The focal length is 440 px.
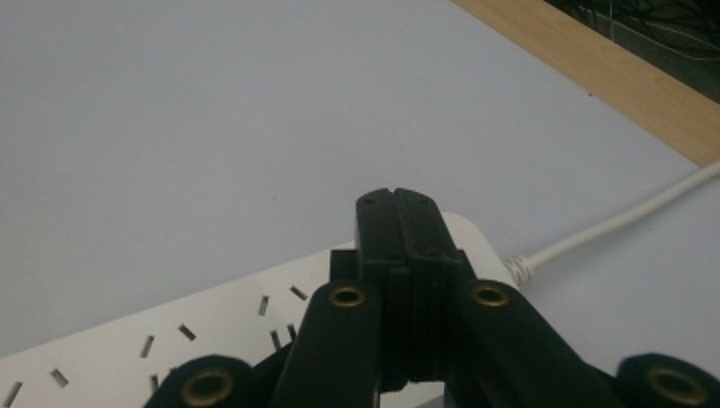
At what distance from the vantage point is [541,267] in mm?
198

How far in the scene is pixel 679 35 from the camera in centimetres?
164.1

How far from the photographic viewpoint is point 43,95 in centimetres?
25.5

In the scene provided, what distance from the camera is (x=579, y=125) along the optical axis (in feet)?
0.89

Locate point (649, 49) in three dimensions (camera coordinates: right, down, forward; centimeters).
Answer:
(104.5, -56.2, 159.0)

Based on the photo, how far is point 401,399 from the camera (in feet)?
0.48

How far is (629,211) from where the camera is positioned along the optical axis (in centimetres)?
23.3

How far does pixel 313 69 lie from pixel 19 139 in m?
0.18

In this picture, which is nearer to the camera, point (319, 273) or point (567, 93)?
point (319, 273)

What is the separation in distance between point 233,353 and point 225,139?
13.5 centimetres

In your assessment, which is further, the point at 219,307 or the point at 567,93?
the point at 567,93

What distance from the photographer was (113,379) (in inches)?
5.63

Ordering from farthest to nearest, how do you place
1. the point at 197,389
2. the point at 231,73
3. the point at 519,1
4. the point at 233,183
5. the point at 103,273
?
the point at 519,1 → the point at 231,73 → the point at 233,183 → the point at 103,273 → the point at 197,389

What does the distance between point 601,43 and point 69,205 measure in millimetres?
381

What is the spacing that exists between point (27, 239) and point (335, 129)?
0.547 feet

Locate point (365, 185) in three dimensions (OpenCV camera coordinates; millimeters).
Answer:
(2, -10, 236)

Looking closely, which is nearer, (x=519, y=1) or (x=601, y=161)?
(x=601, y=161)

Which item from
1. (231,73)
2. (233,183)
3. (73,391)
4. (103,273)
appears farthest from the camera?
(231,73)

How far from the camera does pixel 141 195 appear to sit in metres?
0.22

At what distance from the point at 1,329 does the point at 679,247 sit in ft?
1.05

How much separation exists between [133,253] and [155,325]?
63 millimetres

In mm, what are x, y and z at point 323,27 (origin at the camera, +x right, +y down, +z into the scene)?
(-27, -129, 312)

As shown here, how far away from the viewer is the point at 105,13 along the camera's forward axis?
30.5cm
